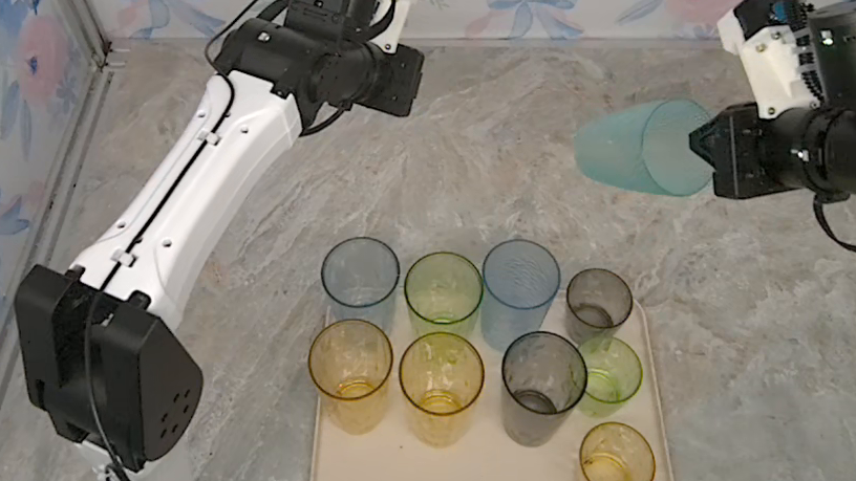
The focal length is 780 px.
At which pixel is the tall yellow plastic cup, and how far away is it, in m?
(430, 374), 0.823 m
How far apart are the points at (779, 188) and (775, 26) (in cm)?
11.9
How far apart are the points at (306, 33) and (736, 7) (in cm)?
33.4
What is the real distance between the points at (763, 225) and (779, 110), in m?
0.524
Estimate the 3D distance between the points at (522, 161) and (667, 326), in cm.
29.3
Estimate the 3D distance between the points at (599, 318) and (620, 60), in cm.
45.9
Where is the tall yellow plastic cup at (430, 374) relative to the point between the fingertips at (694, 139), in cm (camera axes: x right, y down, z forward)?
-22.6, 24.9, 15.1
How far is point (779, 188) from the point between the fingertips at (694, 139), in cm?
10.4
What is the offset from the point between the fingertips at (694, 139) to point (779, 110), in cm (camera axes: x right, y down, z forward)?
2.8, -2.3, -9.9
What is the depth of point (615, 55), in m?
1.247
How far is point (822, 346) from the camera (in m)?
0.932
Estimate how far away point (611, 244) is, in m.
1.021
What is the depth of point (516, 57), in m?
1.239
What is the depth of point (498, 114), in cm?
116.6
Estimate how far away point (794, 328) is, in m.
0.945
